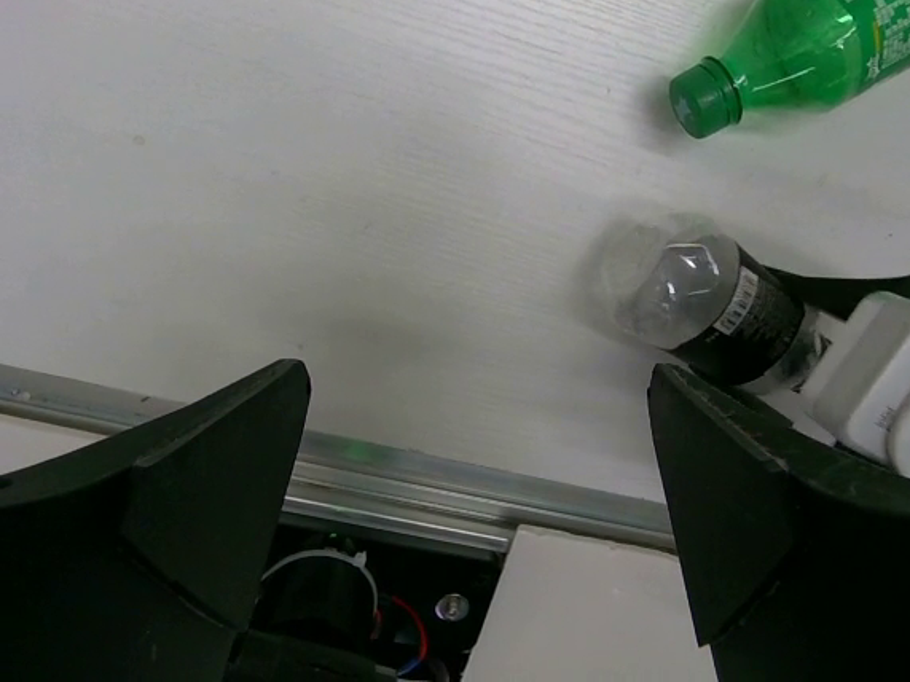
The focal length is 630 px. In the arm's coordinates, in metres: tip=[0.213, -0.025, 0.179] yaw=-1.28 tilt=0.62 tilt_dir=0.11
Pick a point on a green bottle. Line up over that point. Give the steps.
Green bottle: at (858, 13)
Where the gripper would land: (446, 246)
Offset right in the image ≈ 0.159 m
Offset up in the image ≈ 0.100 m
Image right, in the arm's axes = (cos(yaw), sin(yaw)) = (cos(-1.28), sin(-1.28)) = (0.287, -0.958)
Image up, in the arm's axes = (-sin(yaw), cos(yaw)) = (0.958, 0.287)
Move = offset right × image right + offset up × image up = 0.159 × (0.287, -0.958) + 0.100 × (0.958, 0.287) = (0.141, -0.124) m
Goal = tip + move = (0.213, -0.025) + (0.141, -0.124) = (0.354, -0.149) m
Distance to move = √(0.141² + (-0.124)²) = 0.188 m
Lined up to begin with (within 0.02 m)? 0.188 ≥ 0.02, so no
